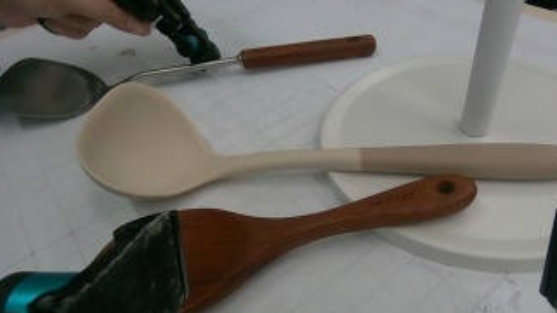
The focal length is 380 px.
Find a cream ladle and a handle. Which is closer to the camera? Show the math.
Cream ladle: at (148, 155), depth ≈ 24.5 cm
Handle: at (354, 47), depth ≈ 34.4 cm
Compare the depths: 24.5 < 34.4
Answer: cream ladle
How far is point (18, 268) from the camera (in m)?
0.222
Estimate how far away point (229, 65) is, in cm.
36.6
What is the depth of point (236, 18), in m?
0.444
